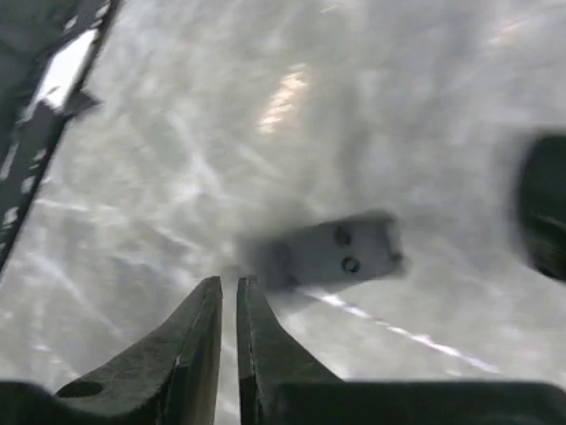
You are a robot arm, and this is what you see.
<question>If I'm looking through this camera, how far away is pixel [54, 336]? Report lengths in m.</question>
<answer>0.201</answer>
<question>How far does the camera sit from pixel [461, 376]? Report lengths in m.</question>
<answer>0.248</answer>
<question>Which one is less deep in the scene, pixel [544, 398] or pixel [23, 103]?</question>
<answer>pixel [544, 398]</answer>
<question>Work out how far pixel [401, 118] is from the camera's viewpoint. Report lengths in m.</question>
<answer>0.218</answer>
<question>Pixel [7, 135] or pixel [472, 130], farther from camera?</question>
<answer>pixel [472, 130]</answer>
